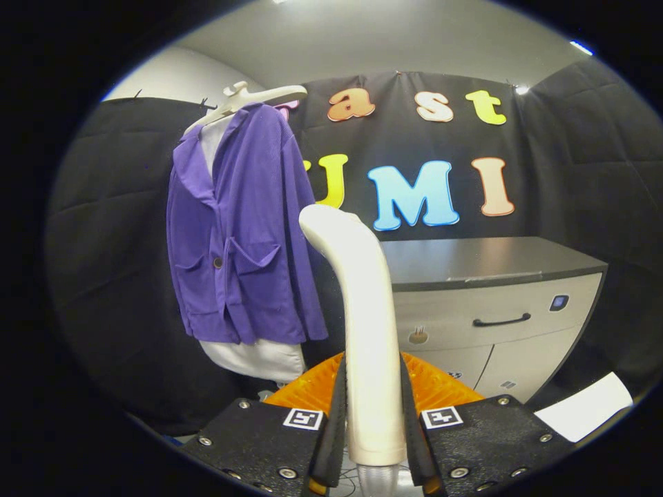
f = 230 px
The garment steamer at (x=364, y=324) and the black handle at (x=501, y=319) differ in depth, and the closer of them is the garment steamer.
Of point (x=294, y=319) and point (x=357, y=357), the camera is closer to point (x=357, y=357).
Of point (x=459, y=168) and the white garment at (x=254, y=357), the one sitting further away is point (x=459, y=168).
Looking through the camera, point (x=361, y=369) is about 10 centimeters away.
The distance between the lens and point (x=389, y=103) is 83 centimeters.
